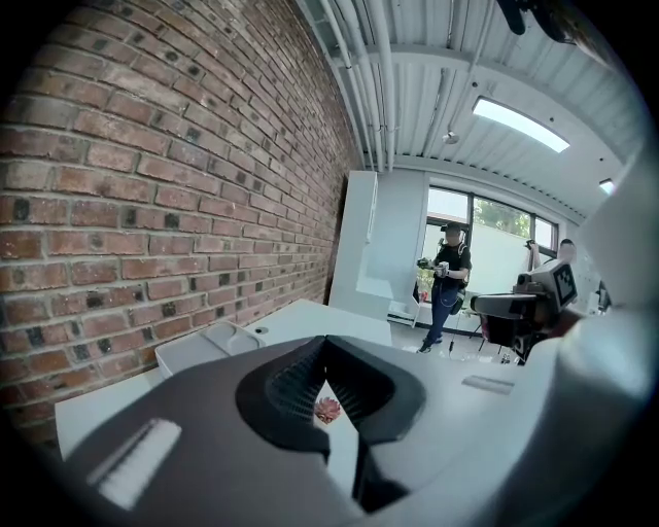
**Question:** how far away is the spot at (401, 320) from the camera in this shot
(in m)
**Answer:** 1.38

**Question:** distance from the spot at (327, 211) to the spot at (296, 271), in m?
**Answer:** 0.60

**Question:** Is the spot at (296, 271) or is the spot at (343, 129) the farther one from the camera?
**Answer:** spot at (343, 129)

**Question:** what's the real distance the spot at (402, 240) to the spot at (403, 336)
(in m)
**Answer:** 1.56

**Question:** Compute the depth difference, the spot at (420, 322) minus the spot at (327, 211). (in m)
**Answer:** 1.16

